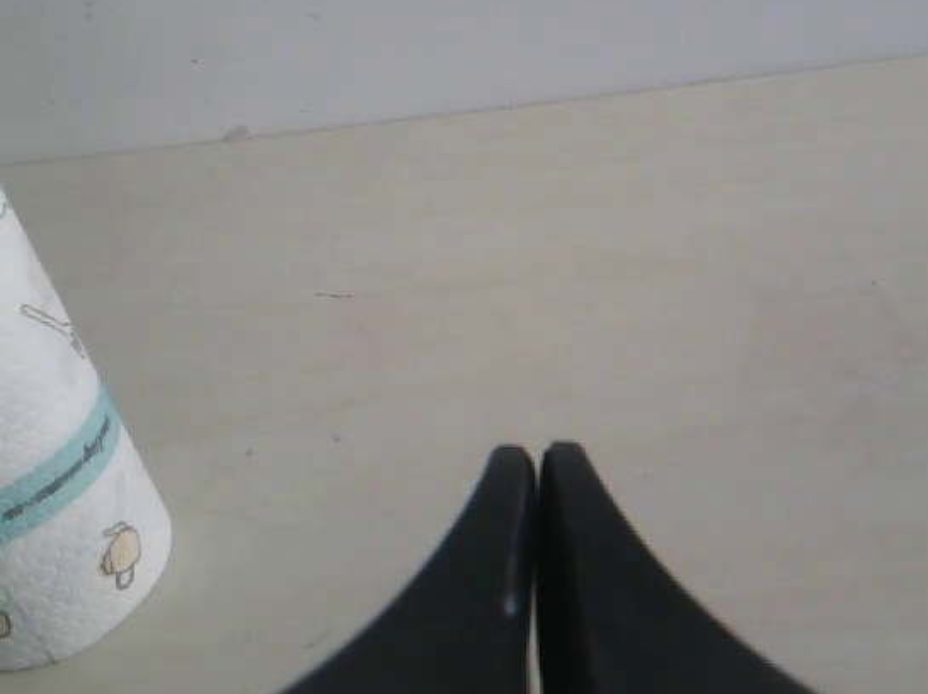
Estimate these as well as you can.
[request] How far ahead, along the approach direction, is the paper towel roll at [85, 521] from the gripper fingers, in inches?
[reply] About 5.8 inches.
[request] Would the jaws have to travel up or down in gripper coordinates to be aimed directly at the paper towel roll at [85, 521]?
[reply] Move down.
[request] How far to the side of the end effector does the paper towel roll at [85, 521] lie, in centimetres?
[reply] 15.7 centimetres left or so.
